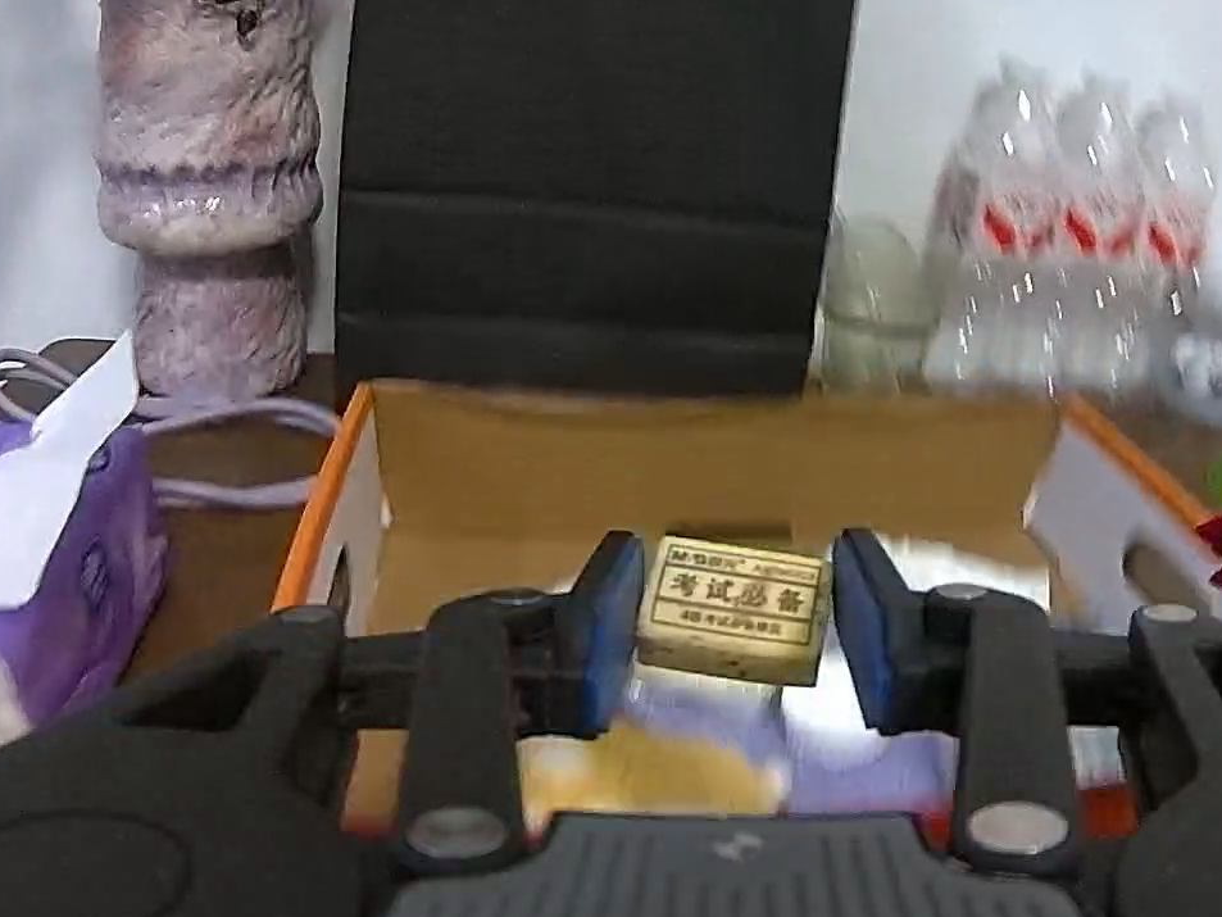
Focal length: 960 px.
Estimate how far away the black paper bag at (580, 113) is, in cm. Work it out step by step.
Actual span ≈ 25.2 cm
Edge pixels: (348, 90), (840, 140)
Span in pixels = sqrt((840 - 348)^2 + (140 - 90)^2) = 495 px
Distance = focal length * actual span / span in pixels = 960 * 25.2 / 495 = 48.9 cm
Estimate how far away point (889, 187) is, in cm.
63.1
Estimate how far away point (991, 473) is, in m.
0.46
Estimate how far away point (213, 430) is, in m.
0.46
